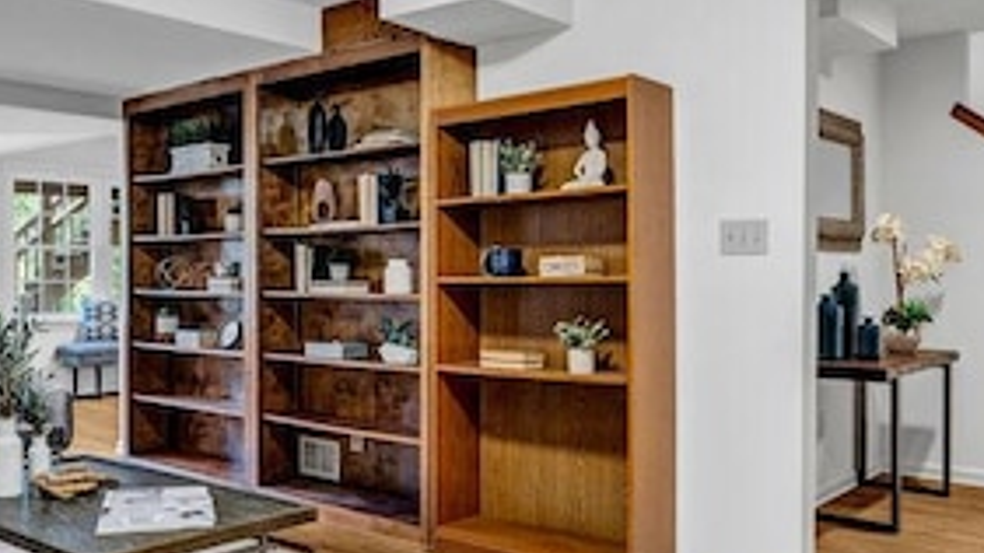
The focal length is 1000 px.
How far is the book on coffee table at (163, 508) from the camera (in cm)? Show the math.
Endpoints: (97, 516), (216, 509)
Actual size ≈ 33.8 cm
Apparent size = √((216 - 97)² + (516 - 509)²) = 119 px
Distance = focal length · actual size / apparent size = 1000 · 33.8 / 119 = 284.0 cm
